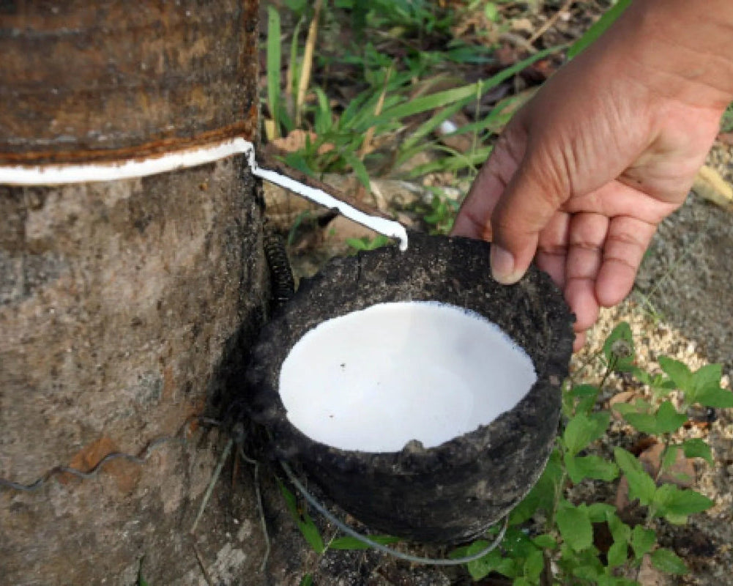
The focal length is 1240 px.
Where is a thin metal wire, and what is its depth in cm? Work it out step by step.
Position in the image: (379, 546)
Endpoints: (282, 469), (482, 557)
Span in pixels = √((482 - 282)² + (557 - 469)²) = 219 px
True span ≈ 9.0 cm
Depth = focal length · true span / span in pixels = 1240 · 9.0 / 219 = 51.0 cm
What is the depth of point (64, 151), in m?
0.440
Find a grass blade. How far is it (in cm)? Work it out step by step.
Position in the image: (460, 92)
Endpoints: (376, 120), (559, 47)
Span in pixels = √((559 - 376)² + (120 - 47)²) = 197 px
True span ≈ 12.7 cm
Depth = focal length · true span / span in pixels = 1240 · 12.7 / 197 = 79.9 cm
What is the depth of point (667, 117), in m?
0.579
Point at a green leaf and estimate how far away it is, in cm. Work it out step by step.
Position in the image: (272, 63)
Endpoints: (271, 6), (275, 126)
Span in pixels = √((275 - 271)² + (126 - 6)²) = 120 px
True span ≈ 7.9 cm
Depth = focal length · true span / span in pixels = 1240 · 7.9 / 120 = 81.6 cm
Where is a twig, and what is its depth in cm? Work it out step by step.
Position in the image: (258, 505)
Endpoints: (239, 444), (263, 570)
Span in pixels = √((263 - 239)² + (570 - 444)²) = 128 px
True span ≈ 5.7 cm
Depth = focal length · true span / span in pixels = 1240 · 5.7 / 128 = 55.2 cm
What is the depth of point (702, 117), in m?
0.591
